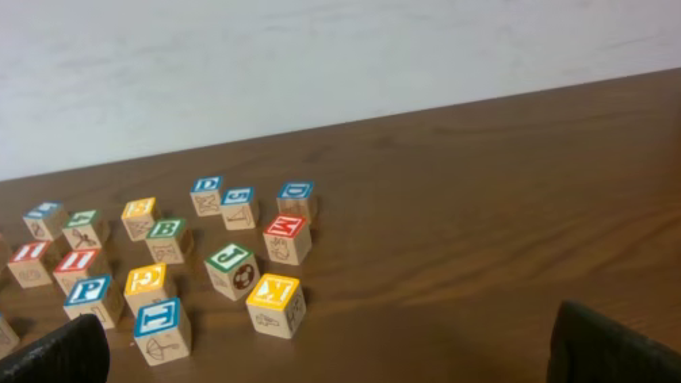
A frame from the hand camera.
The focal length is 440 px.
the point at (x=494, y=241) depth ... 370mm.
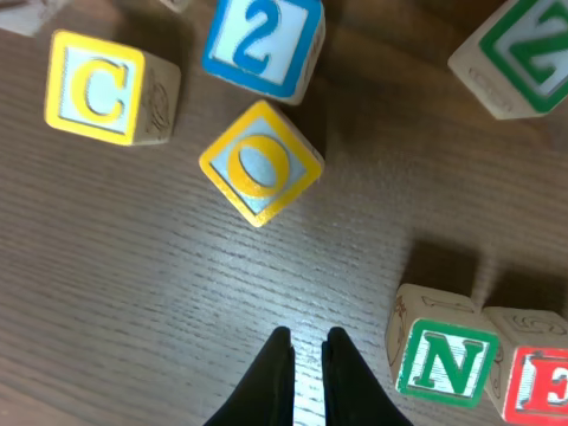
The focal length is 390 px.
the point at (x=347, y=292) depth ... 159mm.
